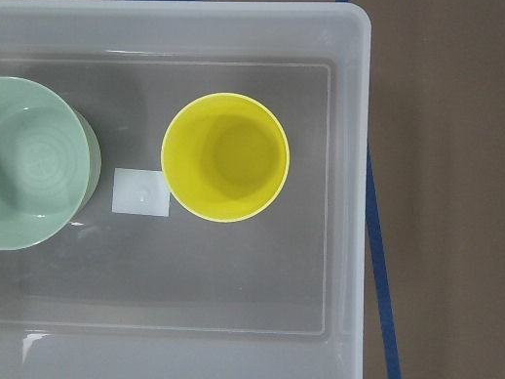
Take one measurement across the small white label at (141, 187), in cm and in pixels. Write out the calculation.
True size ≈ 3.4 cm
Opposite edges: (139, 214), (143, 170)
Size in pixels = √((143 - 139)² + (214 - 170)²) = 44 px
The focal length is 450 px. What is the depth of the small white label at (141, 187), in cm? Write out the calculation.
Depth = focal length · true size / size in pixels = 450 · 3.4 / 44 = 34.8 cm
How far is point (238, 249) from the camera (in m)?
0.352
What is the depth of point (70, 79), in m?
0.358
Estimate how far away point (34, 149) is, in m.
0.356
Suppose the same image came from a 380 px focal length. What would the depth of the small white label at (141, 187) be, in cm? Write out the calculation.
Depth = focal length · true size / size in pixels = 380 · 3.4 / 44 = 29.4 cm
